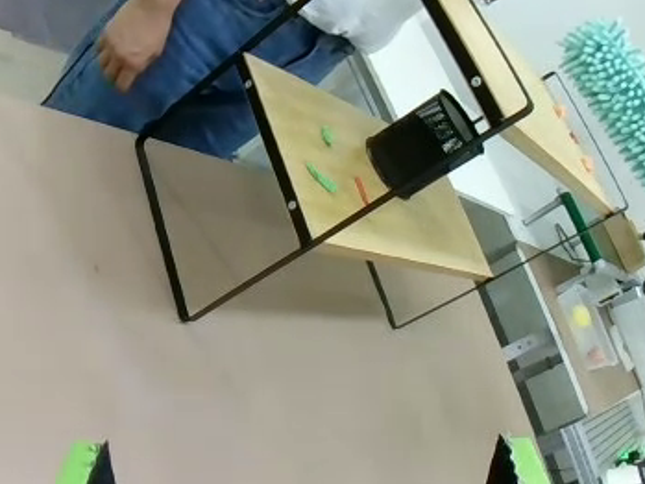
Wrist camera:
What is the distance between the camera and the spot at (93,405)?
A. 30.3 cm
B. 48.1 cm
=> B
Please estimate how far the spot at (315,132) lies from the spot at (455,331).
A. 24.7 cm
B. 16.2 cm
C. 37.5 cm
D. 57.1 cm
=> D
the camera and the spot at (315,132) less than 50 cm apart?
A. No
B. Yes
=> A
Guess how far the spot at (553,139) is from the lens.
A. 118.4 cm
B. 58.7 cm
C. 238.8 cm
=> B
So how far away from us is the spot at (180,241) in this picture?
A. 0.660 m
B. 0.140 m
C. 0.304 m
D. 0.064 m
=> A
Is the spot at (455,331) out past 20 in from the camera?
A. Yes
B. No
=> A
